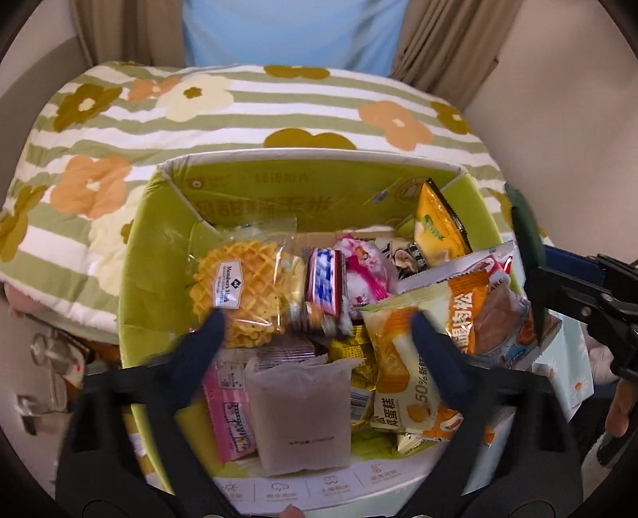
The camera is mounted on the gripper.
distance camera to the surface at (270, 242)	19.7 centimetres
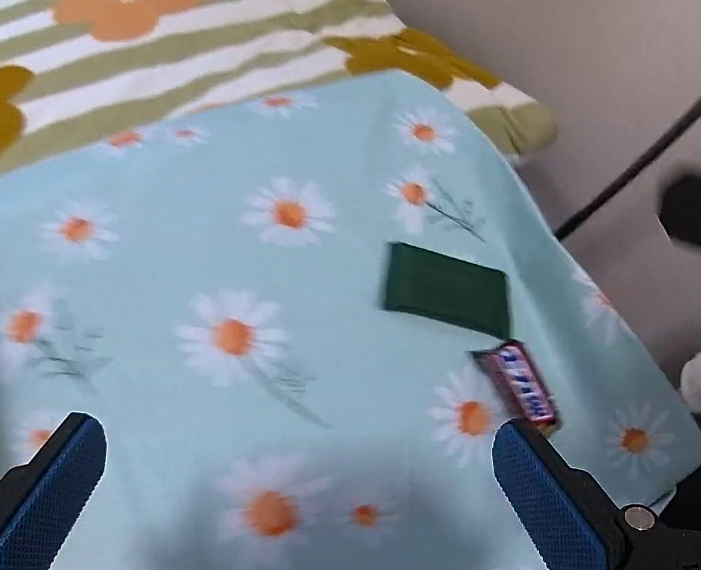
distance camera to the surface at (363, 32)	71.3 centimetres
